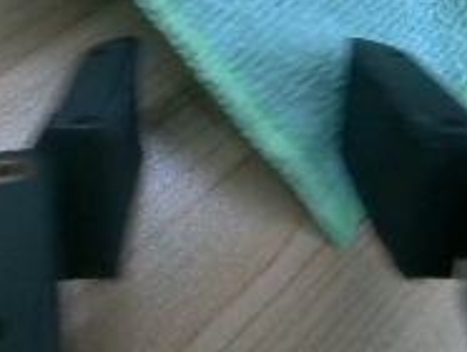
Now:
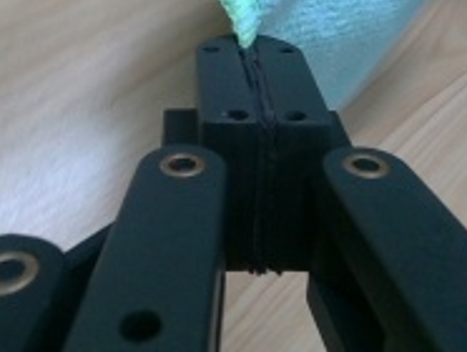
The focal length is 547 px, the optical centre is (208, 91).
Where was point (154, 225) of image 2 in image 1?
on the gripper
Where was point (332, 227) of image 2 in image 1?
on the gripper
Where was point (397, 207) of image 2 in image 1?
on the gripper
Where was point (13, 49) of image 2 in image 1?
out of view
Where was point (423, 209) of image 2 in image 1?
on the gripper
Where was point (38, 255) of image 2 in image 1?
on the gripper
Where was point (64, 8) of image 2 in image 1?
out of view
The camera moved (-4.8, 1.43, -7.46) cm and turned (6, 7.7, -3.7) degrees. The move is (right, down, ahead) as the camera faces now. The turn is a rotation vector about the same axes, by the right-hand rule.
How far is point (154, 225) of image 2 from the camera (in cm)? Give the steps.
In image 1: it moves with the camera, so can't triangulate
Depth by eye ≈ 6.5 cm
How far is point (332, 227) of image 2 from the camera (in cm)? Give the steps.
In image 1: it moves with the camera, so can't triangulate
Depth by eye ≈ 7.2 cm
